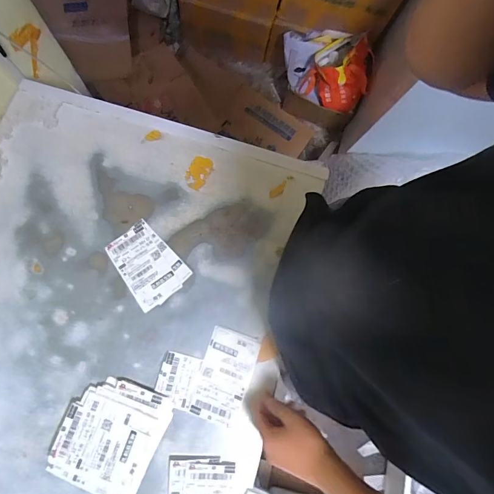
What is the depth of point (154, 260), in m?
0.594
